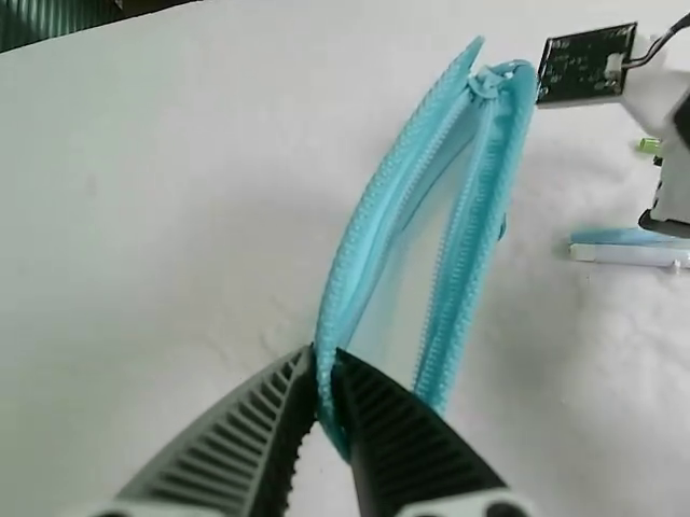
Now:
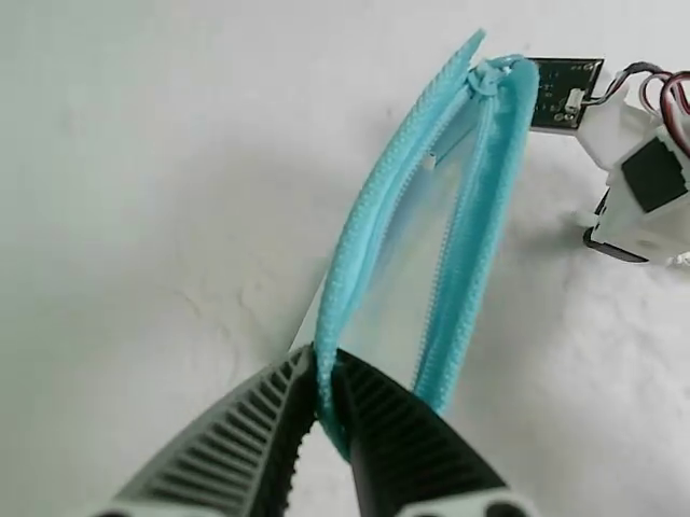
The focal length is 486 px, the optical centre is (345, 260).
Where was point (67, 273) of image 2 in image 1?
[107, 329]
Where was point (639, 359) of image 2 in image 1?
[660, 366]
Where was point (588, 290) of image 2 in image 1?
[600, 303]
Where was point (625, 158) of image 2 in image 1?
moved
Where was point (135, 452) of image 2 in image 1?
hidden
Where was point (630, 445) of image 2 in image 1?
[660, 453]
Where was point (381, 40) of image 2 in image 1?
[379, 89]
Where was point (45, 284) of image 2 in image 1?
[88, 341]
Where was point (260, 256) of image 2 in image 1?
[283, 298]
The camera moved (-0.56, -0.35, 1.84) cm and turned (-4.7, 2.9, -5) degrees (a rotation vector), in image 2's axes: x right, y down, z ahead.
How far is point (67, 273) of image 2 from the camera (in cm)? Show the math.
In image 1: (107, 329)
Lens distortion: small
Without the rotation = (107, 329) rotated by (4.7, -2.9, 5) degrees = (74, 268)
Shift in x = 74 − 67 = 7 px, too small to triangulate
Depth by eye ≈ 33.5 cm
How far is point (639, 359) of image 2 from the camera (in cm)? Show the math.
In image 1: (660, 366)
Lens distortion: small
Without the rotation = (660, 366) rotated by (4.7, -2.9, 5) degrees = (613, 347)
Shift in x = 613 − 639 = -26 px
Pixels from centre = 613 − 345 = 268 px
Depth = (focal length × move right − pixels from centre × move ahead) ÷ shift = (486 × (-0.56) − 268 × 1.84) ÷ (-26) = (-272.16 − 493.12) ÷ (-26) = -765.28 ÷ (-26) = 29.4 cm
